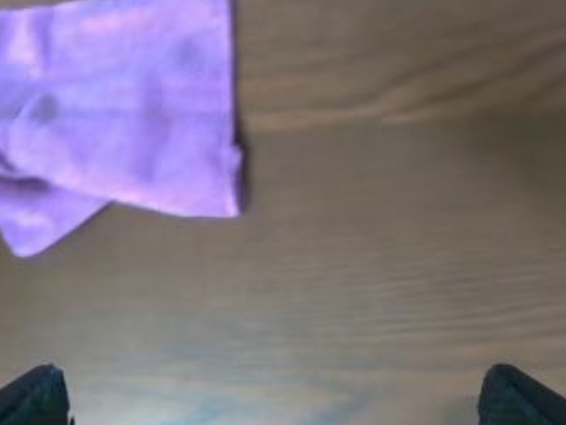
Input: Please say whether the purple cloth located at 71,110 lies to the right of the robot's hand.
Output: No
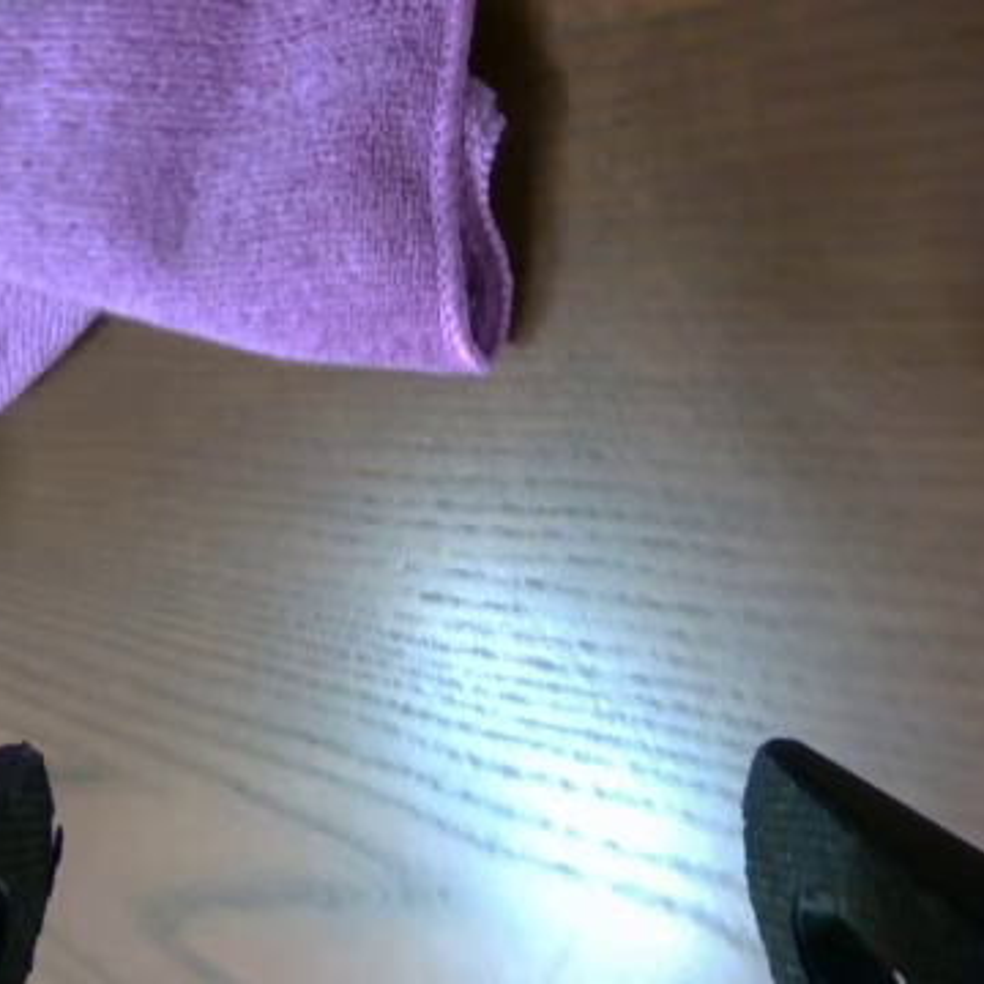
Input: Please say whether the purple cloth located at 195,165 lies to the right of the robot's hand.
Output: No
